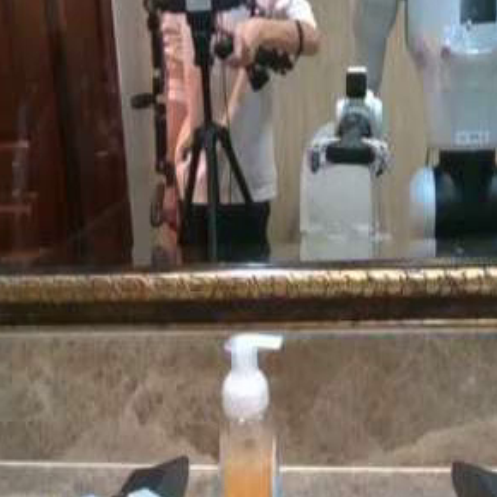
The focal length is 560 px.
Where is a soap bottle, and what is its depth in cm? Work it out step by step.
Pixel: (249, 448)
Endpoints: (222, 435), (275, 435)
Span in the image = 275 - 222 = 53 px
Actual span ≈ 4.7 cm
Distance = focal length × actual span / span in the image = 560 × 4.7 / 53 = 49.7 cm
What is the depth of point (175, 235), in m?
1.723
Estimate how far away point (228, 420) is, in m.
0.489
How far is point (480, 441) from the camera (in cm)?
58.0
